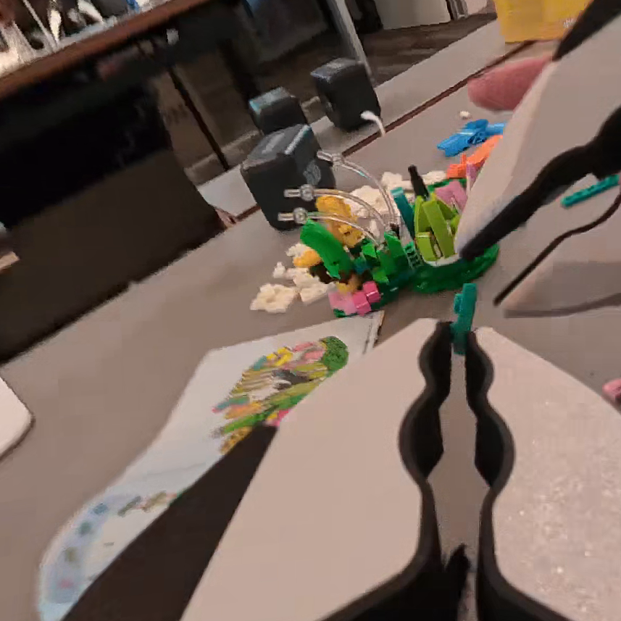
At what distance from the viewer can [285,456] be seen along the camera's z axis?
0.298 feet

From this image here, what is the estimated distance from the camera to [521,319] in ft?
0.940

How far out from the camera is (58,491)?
362 millimetres

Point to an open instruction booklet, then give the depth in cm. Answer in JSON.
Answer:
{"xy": [288, 380], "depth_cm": 34.4}

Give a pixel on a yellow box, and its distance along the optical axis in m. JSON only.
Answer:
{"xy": [551, 0], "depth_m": 0.633}

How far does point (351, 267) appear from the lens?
1.210 ft

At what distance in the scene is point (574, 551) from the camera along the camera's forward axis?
0.065 m

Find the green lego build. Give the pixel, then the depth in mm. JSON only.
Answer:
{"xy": [385, 248], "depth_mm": 355}

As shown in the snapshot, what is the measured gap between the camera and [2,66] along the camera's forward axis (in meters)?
1.719
